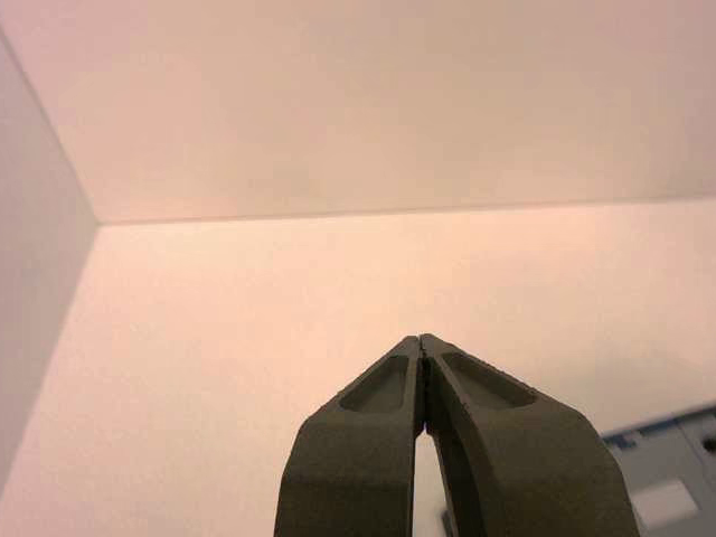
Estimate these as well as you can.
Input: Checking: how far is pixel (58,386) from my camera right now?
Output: 51.3 cm
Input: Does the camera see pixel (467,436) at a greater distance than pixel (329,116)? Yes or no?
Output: no
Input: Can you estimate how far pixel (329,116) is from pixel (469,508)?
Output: 51.6 cm
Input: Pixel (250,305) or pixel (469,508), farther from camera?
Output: pixel (250,305)
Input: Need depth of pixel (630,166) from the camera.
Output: 64.6 cm
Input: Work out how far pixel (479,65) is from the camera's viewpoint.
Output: 52.5 cm
